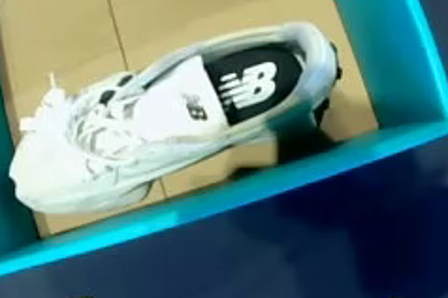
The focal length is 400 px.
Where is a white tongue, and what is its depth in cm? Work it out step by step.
Position in the image: (181, 106)
Endpoints: (161, 78), (186, 137)
Span in the image = √((186 − 161)² + (137 − 78)²) = 64 px
Physical span ≈ 4.5 cm
Depth = focal length × physical span / span in the image = 400 × 4.5 / 64 = 28.1 cm
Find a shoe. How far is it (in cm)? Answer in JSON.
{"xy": [93, 151], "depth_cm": 27.5}
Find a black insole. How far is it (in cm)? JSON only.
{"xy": [251, 78], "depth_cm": 31.4}
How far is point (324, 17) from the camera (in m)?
0.355
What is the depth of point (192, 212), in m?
0.225
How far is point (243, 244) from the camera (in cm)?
36.6
